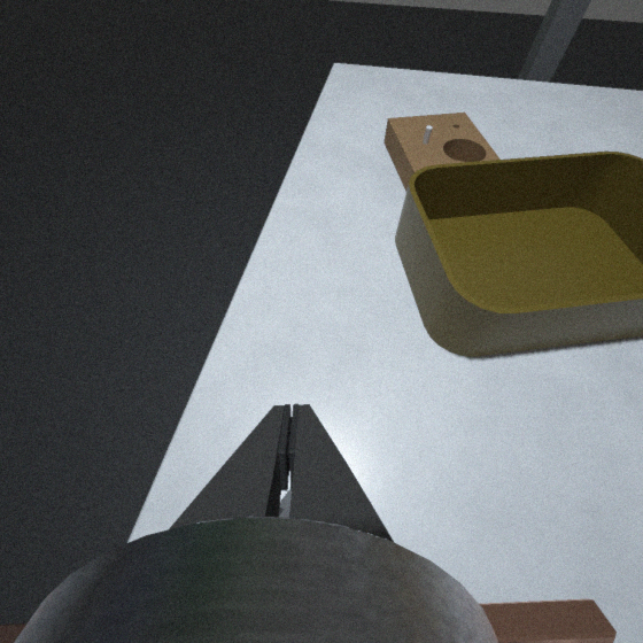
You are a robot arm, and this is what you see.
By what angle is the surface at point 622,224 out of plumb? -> 0 deg.
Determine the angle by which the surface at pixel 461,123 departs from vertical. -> 89 deg.
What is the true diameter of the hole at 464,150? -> 0.050m.
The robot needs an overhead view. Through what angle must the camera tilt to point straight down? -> 32 deg.
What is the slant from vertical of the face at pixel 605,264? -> 90 deg.
